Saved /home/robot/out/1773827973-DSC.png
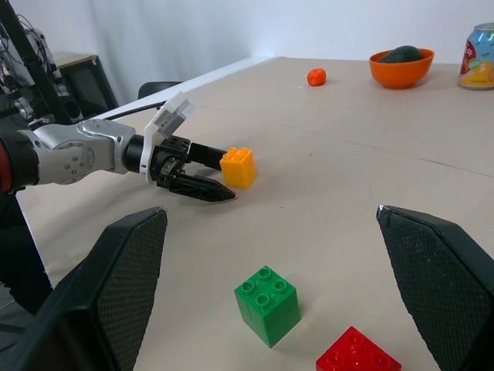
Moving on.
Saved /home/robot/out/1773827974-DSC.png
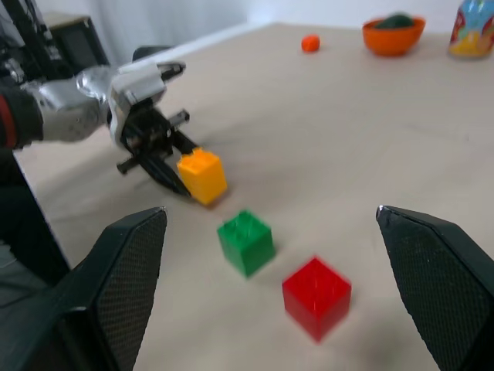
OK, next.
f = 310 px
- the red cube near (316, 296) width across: 0.041 m
